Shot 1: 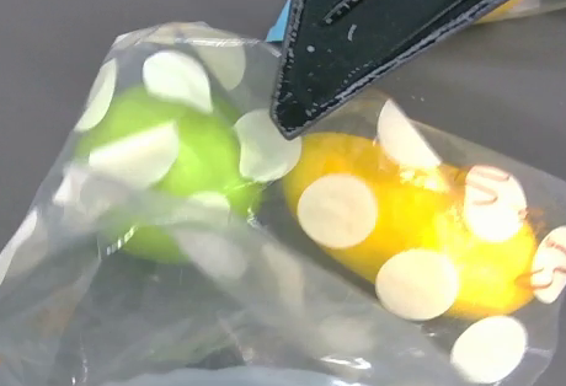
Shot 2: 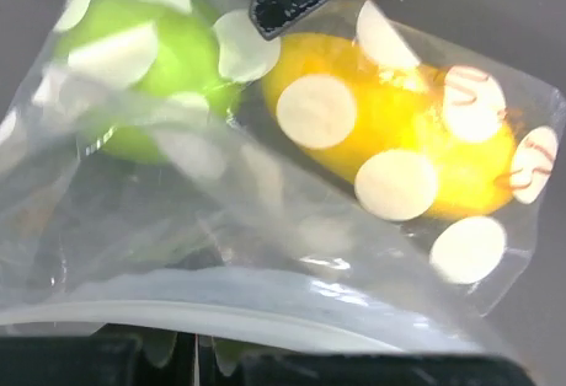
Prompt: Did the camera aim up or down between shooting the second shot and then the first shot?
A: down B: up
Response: B: up

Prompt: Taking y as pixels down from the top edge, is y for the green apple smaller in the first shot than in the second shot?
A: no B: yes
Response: A: no

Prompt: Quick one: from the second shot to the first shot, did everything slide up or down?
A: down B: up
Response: A: down

